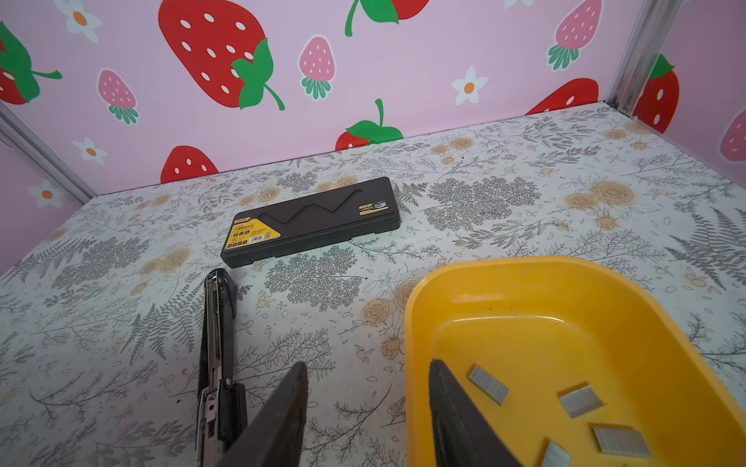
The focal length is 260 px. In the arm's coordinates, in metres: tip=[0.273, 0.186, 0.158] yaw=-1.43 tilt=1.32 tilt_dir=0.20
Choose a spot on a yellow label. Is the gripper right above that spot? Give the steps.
Yellow label: pixel (250, 232)
Going straight down, the gripper lands at: (411, 459)
Gap right in the image ≈ -0.193 m
Gap up in the image ≈ 0.237 m
Image right, in the arm's axes = (cos(yaw), sin(yaw)) = (cos(-1.43), sin(-1.43)) = (0.140, -0.990)
Image up, in the arm's axes = (-sin(yaw), cos(yaw)) = (0.990, 0.140)
Move = gap right × image right + gap up × image up = -0.193 × (0.140, -0.990) + 0.237 × (0.990, 0.140) = (0.208, 0.224) m
New position = tip + move = (0.273, 0.186) + (0.208, 0.224) = (0.481, 0.410) m
Length of the move = √(0.208² + 0.224²) = 0.306 m
Lined up (within 0.02 m)? 0.306 ≥ 0.02, so no
